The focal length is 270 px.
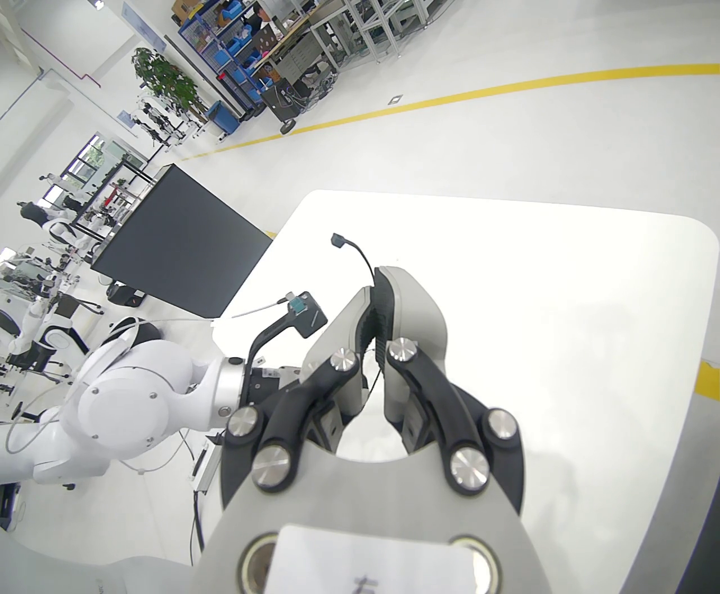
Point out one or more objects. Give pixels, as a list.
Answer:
- black zip tie (361,256)

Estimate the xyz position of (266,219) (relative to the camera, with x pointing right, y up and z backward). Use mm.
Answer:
(-1047, 661, -2827)

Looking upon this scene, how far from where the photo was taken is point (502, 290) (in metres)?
0.441

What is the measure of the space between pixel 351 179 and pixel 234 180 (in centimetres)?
282.4

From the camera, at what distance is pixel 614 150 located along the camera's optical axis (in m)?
1.204

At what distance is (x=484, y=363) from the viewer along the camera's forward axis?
1.308ft

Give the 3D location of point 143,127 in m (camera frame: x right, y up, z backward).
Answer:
(-4.956, 3.407, -5.501)

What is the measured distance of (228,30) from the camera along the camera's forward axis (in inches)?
164.94

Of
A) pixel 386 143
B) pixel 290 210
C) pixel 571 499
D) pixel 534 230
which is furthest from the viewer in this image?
pixel 290 210

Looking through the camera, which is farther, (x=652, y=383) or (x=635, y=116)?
(x=635, y=116)

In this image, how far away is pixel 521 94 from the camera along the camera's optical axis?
5.741 ft

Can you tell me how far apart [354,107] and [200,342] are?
3087 mm

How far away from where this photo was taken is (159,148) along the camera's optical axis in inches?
233.36

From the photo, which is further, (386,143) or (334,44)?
(334,44)

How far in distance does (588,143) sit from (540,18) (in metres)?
1.792

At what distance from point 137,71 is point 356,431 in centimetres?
733.1

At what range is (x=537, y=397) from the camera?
0.344 metres

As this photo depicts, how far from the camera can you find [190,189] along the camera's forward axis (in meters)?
1.676
